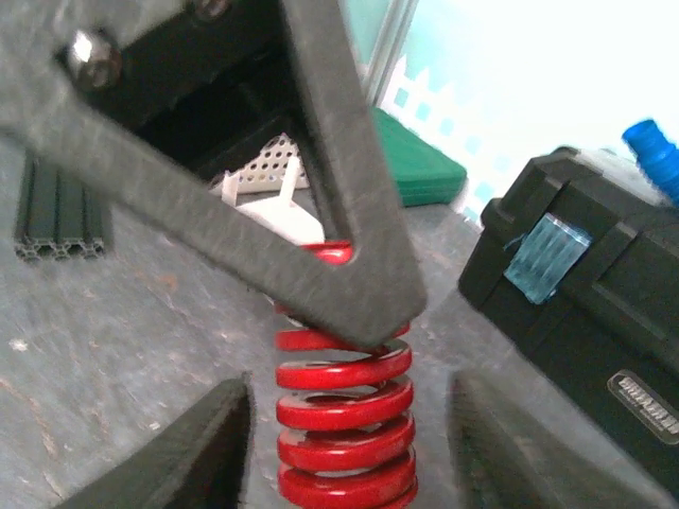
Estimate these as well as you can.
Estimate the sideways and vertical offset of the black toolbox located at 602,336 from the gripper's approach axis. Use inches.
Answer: You'd move 8.5 in right and 5.6 in down.
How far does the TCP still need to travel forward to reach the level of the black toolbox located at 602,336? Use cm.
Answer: About 20.6 cm.
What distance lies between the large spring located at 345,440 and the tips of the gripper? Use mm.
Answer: 19 mm, roughly.
